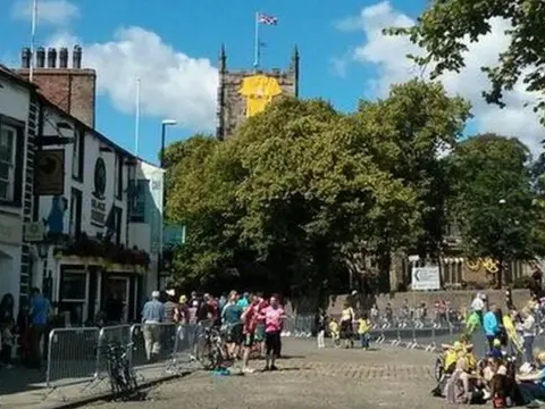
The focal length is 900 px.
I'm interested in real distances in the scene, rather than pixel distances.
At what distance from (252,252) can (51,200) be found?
1252 inches

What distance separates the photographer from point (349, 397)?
16.9 m

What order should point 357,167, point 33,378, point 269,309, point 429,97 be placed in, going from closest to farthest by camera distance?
point 33,378 → point 269,309 → point 357,167 → point 429,97

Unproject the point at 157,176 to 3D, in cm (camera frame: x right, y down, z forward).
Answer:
(-507, -122, 3981)

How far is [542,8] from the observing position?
12473mm

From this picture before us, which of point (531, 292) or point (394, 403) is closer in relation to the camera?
point (394, 403)

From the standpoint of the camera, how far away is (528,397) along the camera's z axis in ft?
54.6

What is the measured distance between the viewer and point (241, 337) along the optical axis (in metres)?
25.6

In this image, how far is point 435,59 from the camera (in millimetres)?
14871

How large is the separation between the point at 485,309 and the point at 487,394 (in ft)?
39.5

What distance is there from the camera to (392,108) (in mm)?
54947

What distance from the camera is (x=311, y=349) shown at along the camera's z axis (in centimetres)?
3344

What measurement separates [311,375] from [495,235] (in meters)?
44.8

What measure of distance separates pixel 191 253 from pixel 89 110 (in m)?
22.0

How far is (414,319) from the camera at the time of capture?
4488 centimetres

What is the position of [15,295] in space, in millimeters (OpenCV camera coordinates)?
(-6810, 2420, 23945)

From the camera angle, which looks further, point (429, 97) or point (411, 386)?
point (429, 97)

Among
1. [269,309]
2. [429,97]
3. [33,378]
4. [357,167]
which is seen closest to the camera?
[33,378]

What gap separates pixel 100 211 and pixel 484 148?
4048 centimetres

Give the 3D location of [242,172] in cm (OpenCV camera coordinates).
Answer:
(-181, -195, 5456)

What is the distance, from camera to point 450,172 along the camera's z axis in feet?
187

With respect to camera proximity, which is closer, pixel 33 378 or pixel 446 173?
pixel 33 378

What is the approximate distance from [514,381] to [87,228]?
60.1 ft
